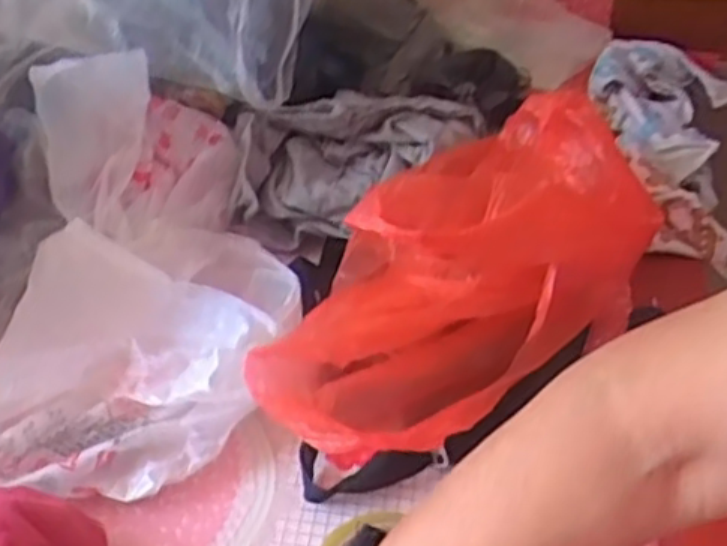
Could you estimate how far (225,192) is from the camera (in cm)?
89.3

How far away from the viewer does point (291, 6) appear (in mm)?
896

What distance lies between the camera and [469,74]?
112.6 centimetres

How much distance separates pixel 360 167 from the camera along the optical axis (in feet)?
3.024

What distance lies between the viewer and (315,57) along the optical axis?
113.6 centimetres

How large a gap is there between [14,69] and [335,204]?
32.1cm

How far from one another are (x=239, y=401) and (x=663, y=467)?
42.0 centimetres

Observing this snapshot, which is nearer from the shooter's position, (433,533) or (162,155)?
(433,533)

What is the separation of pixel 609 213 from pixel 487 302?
133mm

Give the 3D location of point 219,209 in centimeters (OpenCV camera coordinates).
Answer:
(-13.9, -6.1, 88.2)

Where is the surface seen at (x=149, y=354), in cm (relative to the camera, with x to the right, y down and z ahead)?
(-17.1, 6.5, 73.0)

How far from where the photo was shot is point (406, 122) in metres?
0.920

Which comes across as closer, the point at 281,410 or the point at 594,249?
the point at 281,410

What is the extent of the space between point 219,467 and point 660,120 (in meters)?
0.621

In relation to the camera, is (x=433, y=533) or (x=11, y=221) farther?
(x=11, y=221)

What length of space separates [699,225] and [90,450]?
0.579 m

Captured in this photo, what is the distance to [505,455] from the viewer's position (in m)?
0.379

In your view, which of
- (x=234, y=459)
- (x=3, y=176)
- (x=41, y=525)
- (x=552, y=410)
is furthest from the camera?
(x=3, y=176)

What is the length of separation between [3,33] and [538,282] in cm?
55.0

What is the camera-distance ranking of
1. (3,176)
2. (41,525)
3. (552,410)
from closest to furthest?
(552,410) → (41,525) → (3,176)

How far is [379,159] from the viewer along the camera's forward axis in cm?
92.2

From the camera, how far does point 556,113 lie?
31.28 inches

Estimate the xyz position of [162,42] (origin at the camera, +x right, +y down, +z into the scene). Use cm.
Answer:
(-19.5, -22.4, 88.8)
